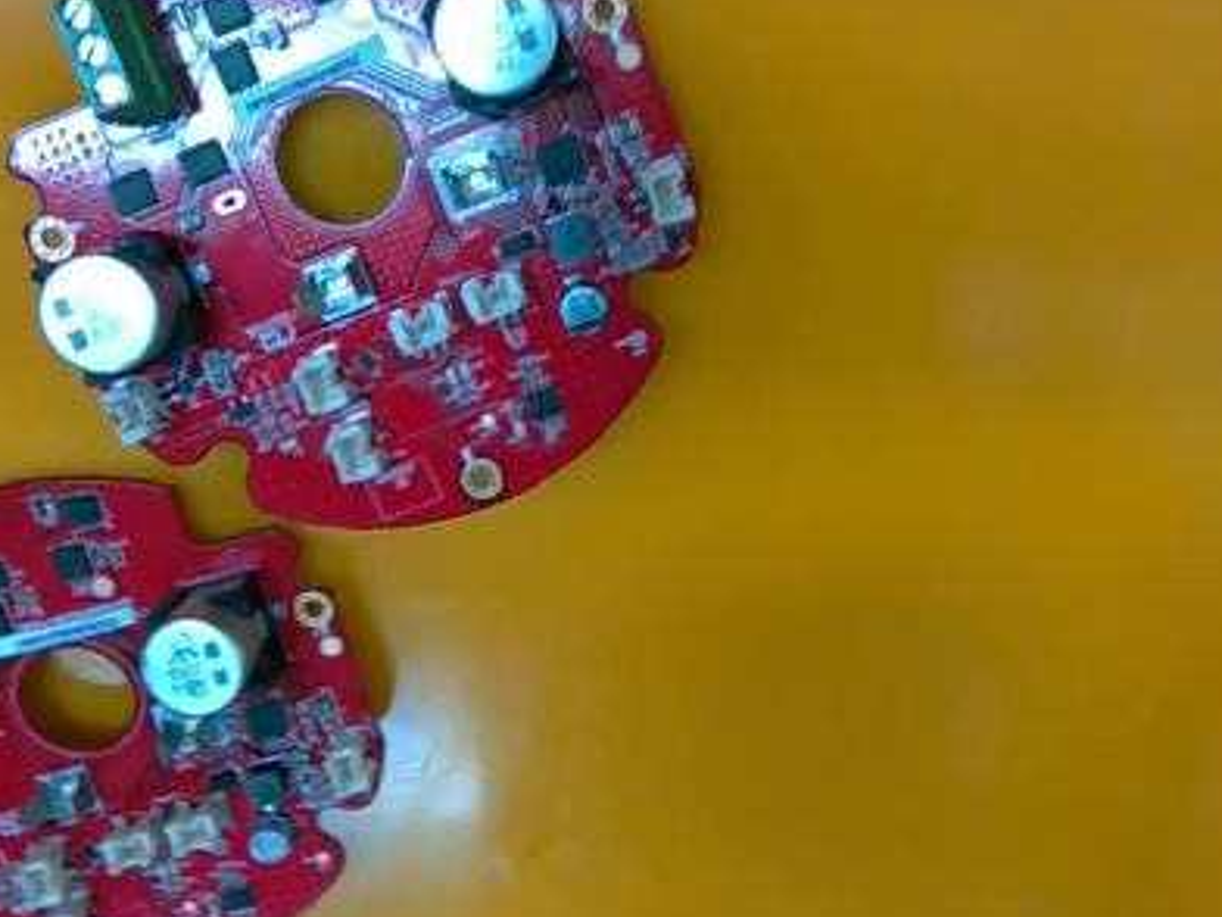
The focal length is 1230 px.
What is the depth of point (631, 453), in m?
0.201
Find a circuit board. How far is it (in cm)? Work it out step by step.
Position in the image: (497, 313)
Endpoints: (41, 305), (665, 97)
Span in the image = sqrt((665 - 41)^2 + (305 - 97)^2) = 658 px
True span ≈ 8.8 cm
Distance from the camera = focal length * true span / span in the image = 1230 * 8.8 / 658 = 16.4 cm
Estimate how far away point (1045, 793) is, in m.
0.239
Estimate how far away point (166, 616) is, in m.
0.194
